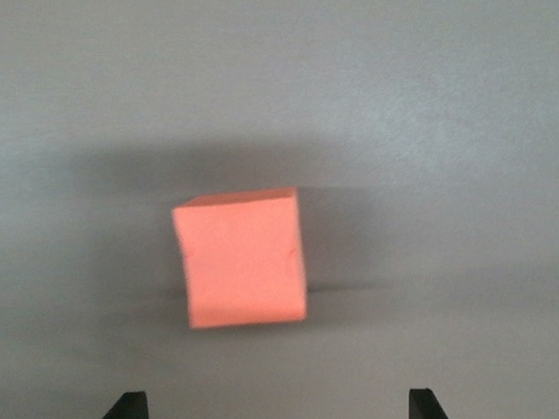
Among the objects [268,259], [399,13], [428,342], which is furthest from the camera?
[428,342]

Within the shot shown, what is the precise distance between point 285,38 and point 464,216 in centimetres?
15.4

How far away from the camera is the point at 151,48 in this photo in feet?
0.890

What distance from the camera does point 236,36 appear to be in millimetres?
267

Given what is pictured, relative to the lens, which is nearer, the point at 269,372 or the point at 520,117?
the point at 520,117

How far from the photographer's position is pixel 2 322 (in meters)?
0.302

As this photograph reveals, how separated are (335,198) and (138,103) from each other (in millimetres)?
132

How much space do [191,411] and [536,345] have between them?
0.240 metres

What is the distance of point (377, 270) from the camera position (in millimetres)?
281

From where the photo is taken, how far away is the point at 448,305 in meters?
0.281

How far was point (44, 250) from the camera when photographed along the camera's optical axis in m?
0.293

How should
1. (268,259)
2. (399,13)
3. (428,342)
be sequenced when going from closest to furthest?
(268,259) < (399,13) < (428,342)

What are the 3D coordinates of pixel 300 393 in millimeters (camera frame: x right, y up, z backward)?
(15, -126, -296)

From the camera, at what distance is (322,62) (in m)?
0.266

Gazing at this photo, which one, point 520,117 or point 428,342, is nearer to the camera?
point 520,117

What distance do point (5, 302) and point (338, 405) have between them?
23.3 cm

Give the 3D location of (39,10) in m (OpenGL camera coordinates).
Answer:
(-0.139, 0.115, -0.273)

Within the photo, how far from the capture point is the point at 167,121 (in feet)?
0.908

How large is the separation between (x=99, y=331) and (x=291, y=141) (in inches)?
7.04

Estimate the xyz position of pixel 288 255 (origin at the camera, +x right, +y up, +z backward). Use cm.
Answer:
(0.5, -2.4, -22.7)

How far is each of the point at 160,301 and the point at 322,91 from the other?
0.169 meters

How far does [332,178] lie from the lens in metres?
0.275

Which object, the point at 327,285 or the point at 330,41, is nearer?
the point at 330,41
